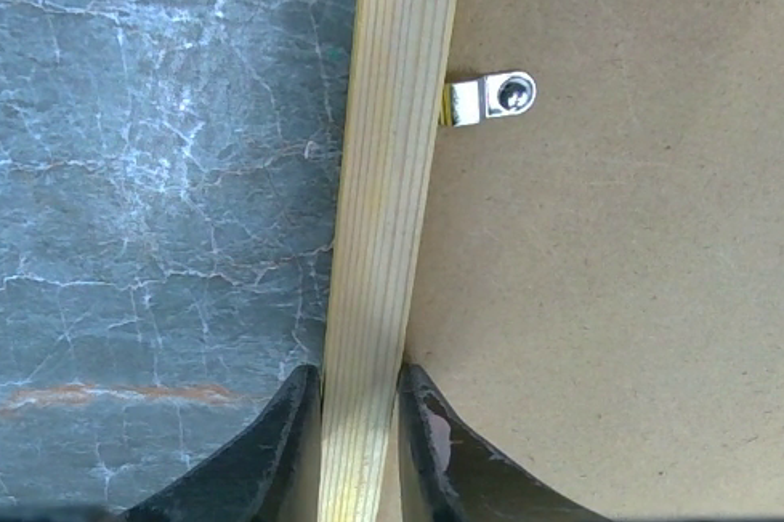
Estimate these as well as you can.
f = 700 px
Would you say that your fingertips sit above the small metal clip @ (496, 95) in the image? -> no
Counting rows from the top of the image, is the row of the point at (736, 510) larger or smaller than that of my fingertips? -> larger
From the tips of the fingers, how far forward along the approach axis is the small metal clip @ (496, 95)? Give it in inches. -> 1.1 in
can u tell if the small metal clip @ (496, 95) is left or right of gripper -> right
